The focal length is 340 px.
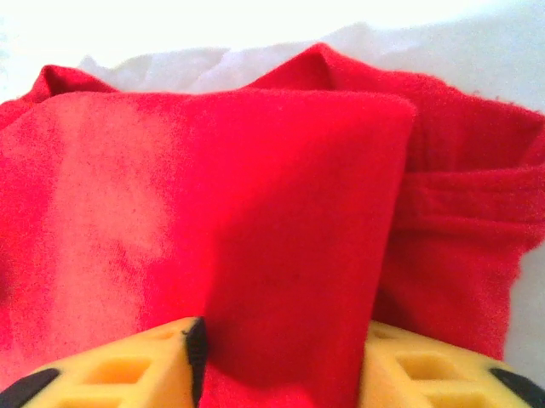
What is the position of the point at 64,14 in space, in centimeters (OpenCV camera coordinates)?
(-11.6, -10.8, 18.5)

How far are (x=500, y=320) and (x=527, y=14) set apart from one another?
0.232ft

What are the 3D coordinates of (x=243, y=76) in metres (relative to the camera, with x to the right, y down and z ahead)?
(-0.010, -0.047, 0.119)

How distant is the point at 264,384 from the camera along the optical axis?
86 mm

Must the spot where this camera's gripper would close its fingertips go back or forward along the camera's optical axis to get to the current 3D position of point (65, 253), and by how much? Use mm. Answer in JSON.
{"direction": "forward", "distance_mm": 28}

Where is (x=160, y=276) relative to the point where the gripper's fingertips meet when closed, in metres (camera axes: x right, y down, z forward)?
(-0.034, -0.015, 0.006)

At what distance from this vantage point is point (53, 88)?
0.487 feet

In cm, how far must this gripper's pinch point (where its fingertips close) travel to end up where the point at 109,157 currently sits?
7.6

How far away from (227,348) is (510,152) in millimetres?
84

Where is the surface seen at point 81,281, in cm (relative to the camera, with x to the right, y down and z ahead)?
(-6.8, 2.6, 11.7)

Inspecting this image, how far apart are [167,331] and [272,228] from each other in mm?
36

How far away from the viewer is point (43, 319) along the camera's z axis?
0.420ft

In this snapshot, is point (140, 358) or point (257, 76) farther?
point (257, 76)

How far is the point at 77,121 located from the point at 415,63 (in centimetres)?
11.0

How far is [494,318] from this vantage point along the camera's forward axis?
0.076 m

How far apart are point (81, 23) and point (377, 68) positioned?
0.165 m

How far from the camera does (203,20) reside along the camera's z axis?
0.129 meters

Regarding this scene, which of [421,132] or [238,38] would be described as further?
[238,38]

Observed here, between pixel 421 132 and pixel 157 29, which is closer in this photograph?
pixel 421 132

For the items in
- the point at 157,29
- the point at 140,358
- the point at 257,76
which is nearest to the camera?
the point at 140,358

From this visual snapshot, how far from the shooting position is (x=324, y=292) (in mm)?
78

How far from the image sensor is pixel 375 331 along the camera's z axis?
80 mm

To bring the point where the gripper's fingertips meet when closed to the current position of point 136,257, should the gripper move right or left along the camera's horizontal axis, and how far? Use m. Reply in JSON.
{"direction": "left", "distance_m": 0.043}

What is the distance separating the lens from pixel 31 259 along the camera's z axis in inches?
5.15

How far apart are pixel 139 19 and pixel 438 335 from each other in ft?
0.553

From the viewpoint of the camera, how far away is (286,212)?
0.078 m

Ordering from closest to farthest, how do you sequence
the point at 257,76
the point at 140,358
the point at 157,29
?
the point at 140,358 → the point at 257,76 → the point at 157,29
